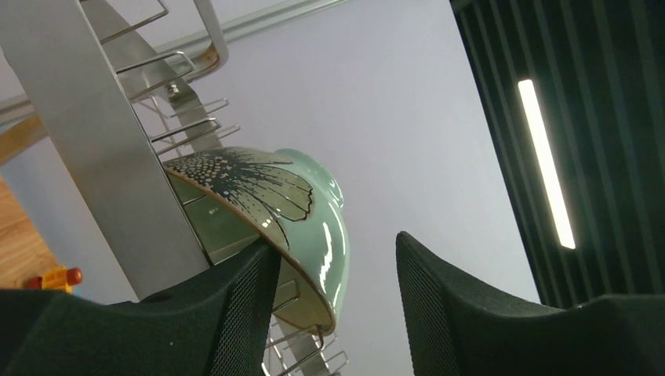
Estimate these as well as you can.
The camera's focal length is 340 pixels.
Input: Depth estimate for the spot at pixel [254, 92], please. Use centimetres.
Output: It's 68.2 centimetres away.
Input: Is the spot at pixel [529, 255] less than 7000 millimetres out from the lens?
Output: Yes.
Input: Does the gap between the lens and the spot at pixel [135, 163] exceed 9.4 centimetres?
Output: Yes.
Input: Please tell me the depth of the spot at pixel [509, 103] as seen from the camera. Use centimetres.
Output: Approximately 236.4 centimetres.
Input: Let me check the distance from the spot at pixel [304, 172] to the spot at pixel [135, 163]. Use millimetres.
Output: Looks like 72 millimetres.
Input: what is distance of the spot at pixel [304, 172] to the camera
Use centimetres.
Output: Maybe 16.6 centimetres.
